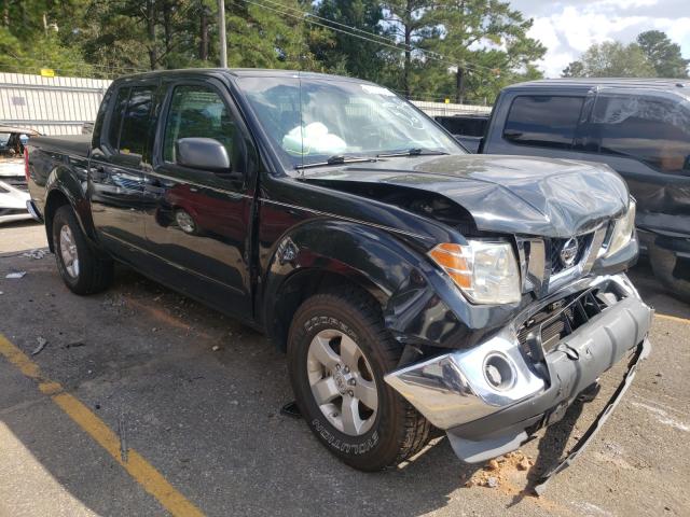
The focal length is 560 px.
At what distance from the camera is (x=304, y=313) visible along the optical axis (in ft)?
9.17

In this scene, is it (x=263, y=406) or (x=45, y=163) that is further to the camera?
(x=45, y=163)

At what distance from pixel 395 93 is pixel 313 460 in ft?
9.11

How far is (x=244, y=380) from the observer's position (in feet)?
12.1

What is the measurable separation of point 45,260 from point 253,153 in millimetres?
4443

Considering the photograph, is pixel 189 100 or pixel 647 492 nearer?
pixel 647 492

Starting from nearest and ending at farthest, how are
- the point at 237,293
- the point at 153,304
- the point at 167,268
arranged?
the point at 237,293
the point at 167,268
the point at 153,304

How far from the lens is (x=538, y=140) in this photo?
580 centimetres

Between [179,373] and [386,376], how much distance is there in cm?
195

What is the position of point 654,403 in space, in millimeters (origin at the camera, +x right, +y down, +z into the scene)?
(1881, 880, 3428)

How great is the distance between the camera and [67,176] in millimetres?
4910

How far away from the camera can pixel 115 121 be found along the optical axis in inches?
177

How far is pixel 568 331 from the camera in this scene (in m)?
2.75

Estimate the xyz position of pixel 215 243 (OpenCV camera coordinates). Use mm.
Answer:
(-778, -87, 3383)

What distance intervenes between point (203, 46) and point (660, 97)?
24053 mm

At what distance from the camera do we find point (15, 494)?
8.54 ft

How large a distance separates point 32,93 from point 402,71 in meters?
29.1

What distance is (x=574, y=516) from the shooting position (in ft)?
8.18

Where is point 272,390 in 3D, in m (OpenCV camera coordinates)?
(-0.46, 0.83, 3.56)

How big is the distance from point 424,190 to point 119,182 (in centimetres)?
272

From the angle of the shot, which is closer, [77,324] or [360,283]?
[360,283]

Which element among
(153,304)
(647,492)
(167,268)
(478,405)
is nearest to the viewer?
(478,405)

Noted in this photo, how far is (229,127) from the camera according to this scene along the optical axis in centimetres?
331
